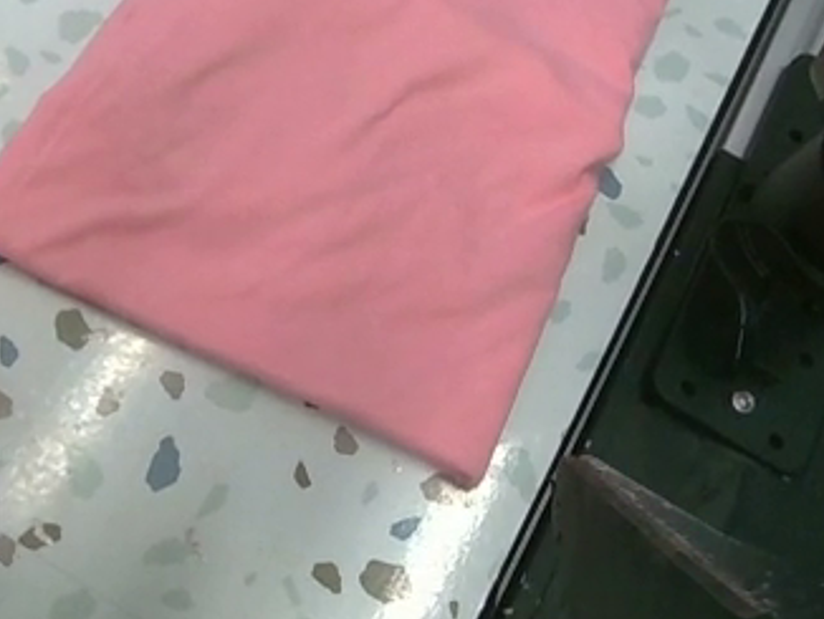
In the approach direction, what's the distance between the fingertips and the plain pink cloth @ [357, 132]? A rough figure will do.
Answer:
about 24 centimetres
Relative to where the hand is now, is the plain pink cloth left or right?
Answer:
right
